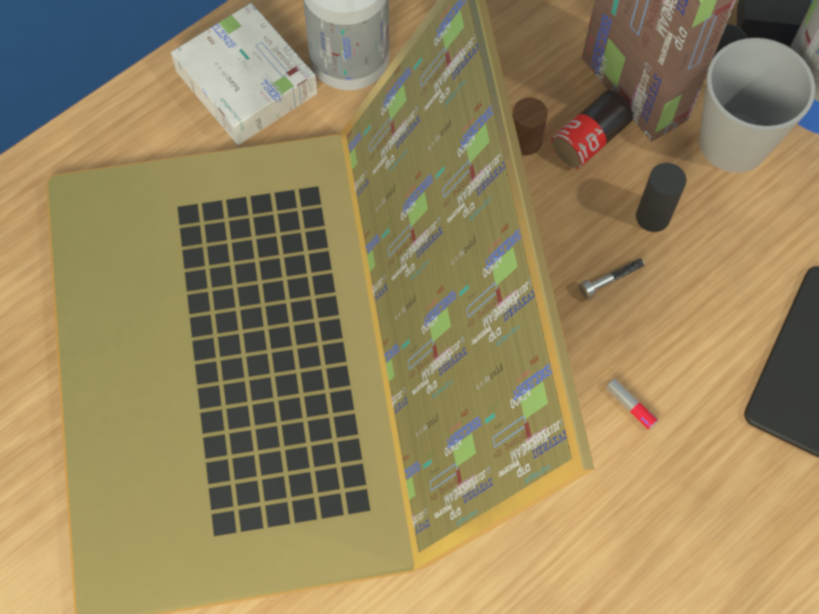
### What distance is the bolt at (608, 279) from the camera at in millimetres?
981 mm

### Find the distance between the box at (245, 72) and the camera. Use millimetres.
1030 mm

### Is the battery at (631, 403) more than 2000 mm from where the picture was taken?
nope

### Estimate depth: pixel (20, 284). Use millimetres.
988 mm

